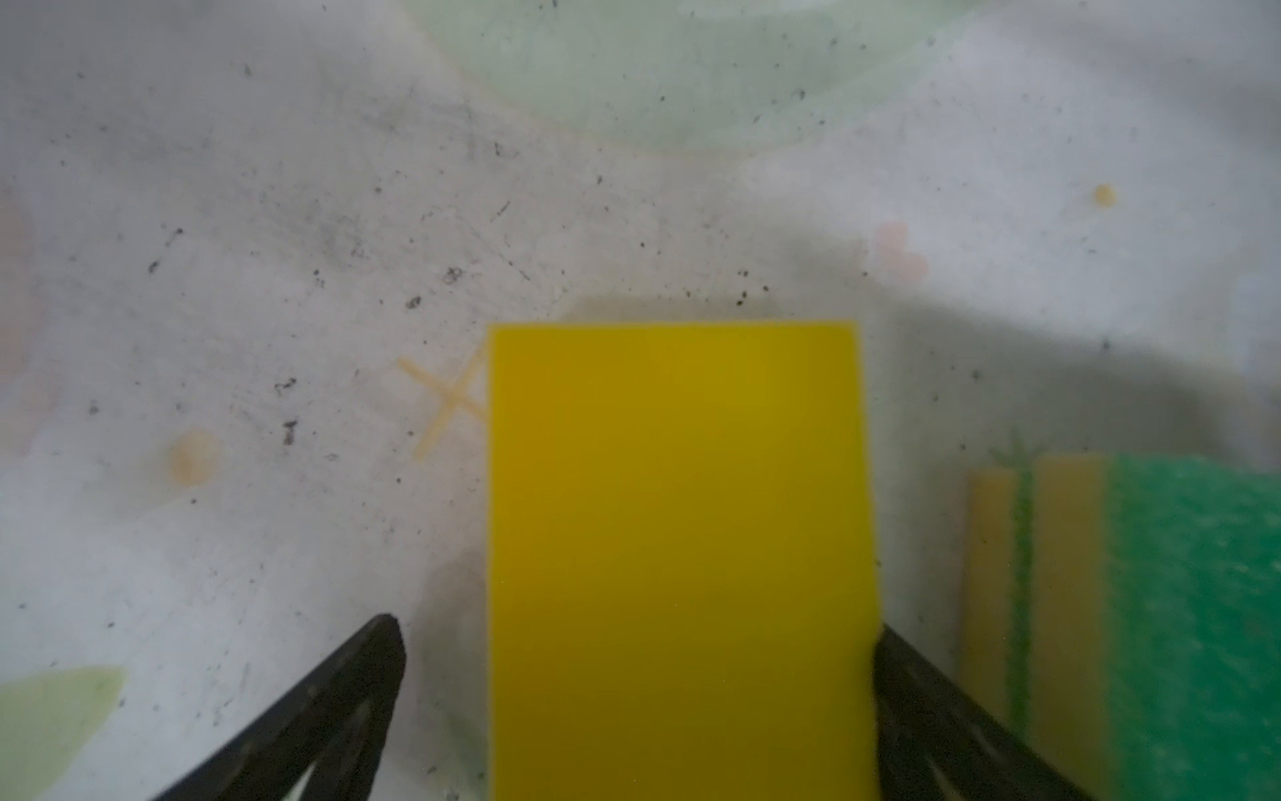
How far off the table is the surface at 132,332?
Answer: 0 millimetres
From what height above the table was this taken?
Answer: 111 millimetres
